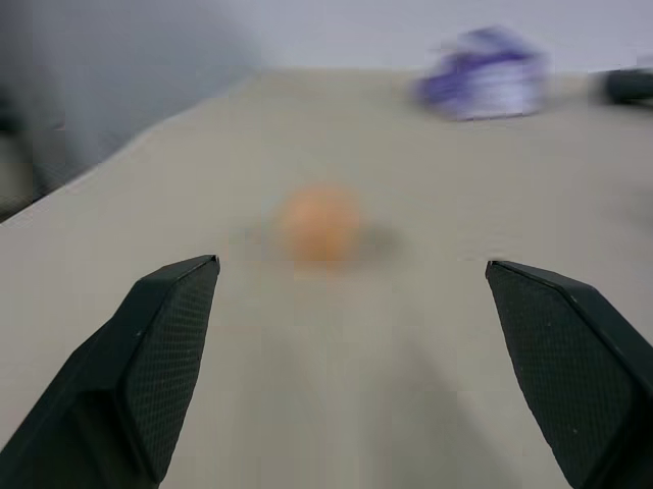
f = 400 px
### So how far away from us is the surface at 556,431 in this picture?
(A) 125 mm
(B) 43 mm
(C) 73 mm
C

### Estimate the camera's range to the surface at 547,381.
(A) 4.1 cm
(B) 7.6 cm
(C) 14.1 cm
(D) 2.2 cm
B

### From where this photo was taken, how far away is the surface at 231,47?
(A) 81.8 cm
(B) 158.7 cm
A

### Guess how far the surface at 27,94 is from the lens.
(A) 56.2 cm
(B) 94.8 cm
B

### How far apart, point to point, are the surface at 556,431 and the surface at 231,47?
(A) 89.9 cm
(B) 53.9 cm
A

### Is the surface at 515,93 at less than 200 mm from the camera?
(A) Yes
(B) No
B

